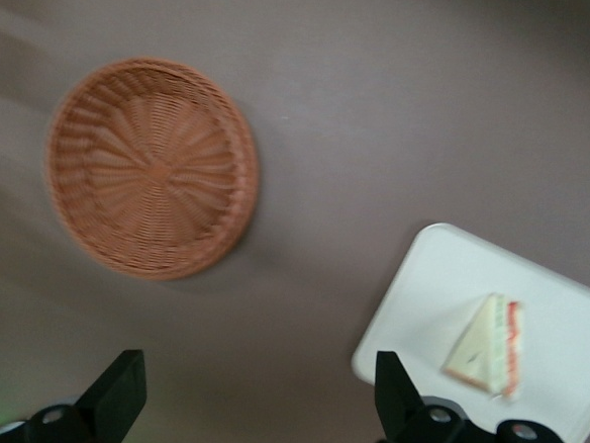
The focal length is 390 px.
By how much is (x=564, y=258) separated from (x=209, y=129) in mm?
537

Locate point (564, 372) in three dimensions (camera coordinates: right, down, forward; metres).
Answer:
(0.405, 0.227, 0.583)

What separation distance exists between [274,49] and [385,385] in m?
0.510

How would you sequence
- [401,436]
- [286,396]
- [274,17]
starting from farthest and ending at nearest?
1. [286,396]
2. [274,17]
3. [401,436]

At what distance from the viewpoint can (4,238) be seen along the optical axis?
603mm

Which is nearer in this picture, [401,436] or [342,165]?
[401,436]

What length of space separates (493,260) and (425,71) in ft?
0.932

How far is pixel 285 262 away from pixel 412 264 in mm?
187

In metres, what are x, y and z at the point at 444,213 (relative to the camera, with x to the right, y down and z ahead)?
(0.213, -0.011, 0.562)

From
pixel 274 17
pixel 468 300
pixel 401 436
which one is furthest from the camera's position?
pixel 468 300

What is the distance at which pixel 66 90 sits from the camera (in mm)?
567

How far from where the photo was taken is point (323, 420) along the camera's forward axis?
0.616 meters

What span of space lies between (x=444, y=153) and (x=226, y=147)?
304 mm

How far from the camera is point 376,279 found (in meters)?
0.580

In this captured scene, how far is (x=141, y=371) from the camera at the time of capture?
0.475 feet

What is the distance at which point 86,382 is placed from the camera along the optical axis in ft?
2.064

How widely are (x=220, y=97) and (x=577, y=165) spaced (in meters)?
0.493

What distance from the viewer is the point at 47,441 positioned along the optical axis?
0.300ft

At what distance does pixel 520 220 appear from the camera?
0.557 m

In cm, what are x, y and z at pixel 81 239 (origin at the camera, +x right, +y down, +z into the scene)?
(-29.9, 2.5, 54.3)

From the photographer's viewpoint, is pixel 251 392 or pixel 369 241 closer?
pixel 369 241

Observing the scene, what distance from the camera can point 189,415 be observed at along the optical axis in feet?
2.057

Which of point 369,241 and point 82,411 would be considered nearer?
point 82,411
